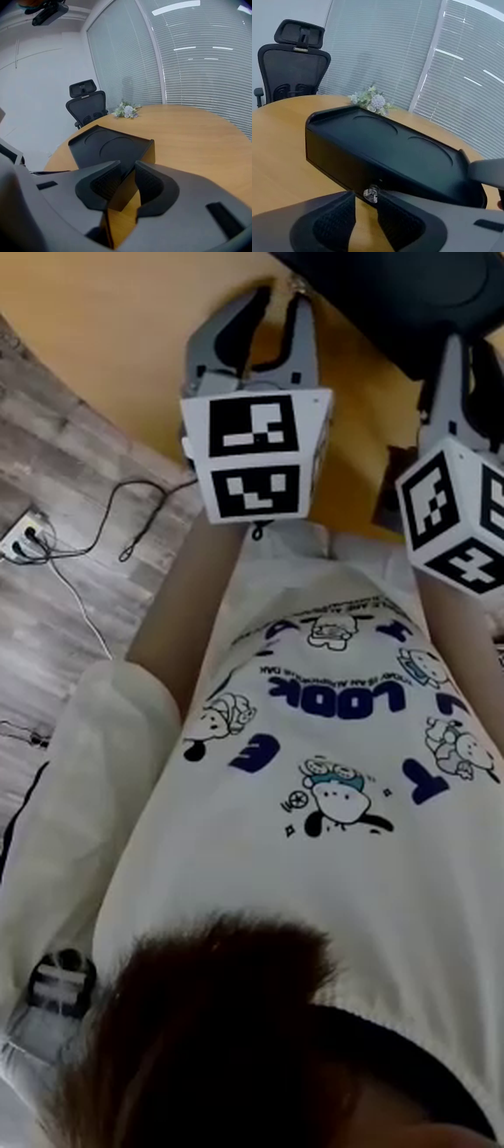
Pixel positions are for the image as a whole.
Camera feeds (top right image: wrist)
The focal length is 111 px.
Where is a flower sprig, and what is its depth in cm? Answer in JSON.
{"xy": [370, 100], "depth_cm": 47.8}
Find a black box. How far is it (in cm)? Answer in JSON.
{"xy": [387, 146], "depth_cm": 14.5}
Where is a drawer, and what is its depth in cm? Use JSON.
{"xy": [340, 167], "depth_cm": 13.6}
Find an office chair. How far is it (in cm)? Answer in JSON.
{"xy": [293, 62], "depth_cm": 58.6}
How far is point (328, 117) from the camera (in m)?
0.169
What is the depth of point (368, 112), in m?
0.238
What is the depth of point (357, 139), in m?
0.141
